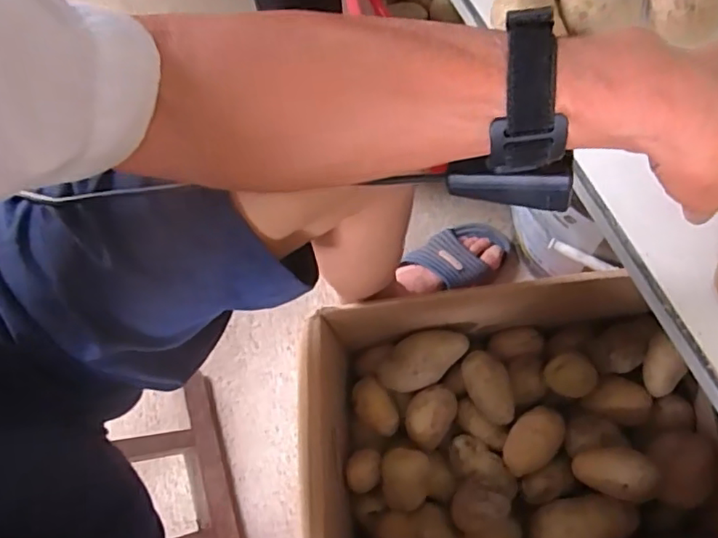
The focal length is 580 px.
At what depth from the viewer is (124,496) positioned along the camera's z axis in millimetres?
438

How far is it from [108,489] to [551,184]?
369 mm

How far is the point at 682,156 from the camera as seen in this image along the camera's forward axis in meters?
0.258

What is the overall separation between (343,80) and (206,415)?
2.103 feet

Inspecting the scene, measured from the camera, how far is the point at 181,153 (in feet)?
0.956

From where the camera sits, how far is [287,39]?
0.265 metres

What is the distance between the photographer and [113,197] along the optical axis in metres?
0.358

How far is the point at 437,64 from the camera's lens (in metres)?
0.261

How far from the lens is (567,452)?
594 millimetres

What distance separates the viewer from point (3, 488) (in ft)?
1.202

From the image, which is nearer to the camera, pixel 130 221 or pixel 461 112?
pixel 461 112

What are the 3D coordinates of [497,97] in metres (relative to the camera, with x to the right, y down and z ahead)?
(0.063, -0.077, 0.258)

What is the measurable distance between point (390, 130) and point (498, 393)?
1.391 ft

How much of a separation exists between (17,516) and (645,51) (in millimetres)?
428

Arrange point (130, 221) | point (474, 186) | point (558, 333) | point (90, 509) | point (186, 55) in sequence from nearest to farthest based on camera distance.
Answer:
point (186, 55) → point (474, 186) → point (130, 221) → point (90, 509) → point (558, 333)

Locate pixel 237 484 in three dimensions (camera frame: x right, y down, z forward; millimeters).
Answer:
(-157, 283, 765)

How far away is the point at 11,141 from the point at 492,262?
63.5 cm

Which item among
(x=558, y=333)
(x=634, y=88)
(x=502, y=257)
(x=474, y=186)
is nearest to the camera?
(x=634, y=88)

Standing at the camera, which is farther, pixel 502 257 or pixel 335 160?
pixel 502 257

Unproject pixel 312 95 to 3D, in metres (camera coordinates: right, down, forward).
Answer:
(-0.019, -0.077, 0.264)

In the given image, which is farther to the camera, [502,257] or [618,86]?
[502,257]

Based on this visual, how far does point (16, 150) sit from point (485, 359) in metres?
0.506

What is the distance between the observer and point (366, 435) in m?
0.660
